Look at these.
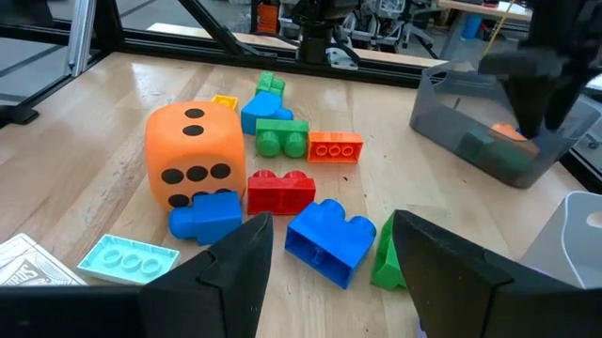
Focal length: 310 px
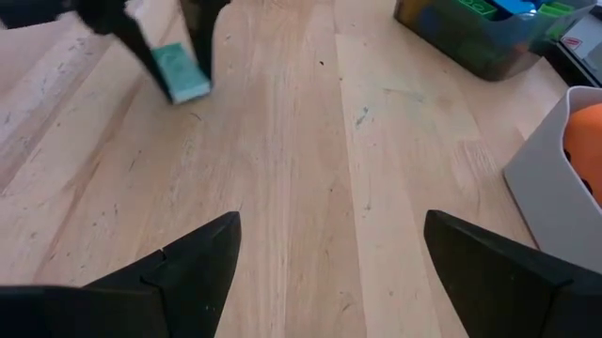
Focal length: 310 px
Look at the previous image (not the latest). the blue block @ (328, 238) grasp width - 64 mm
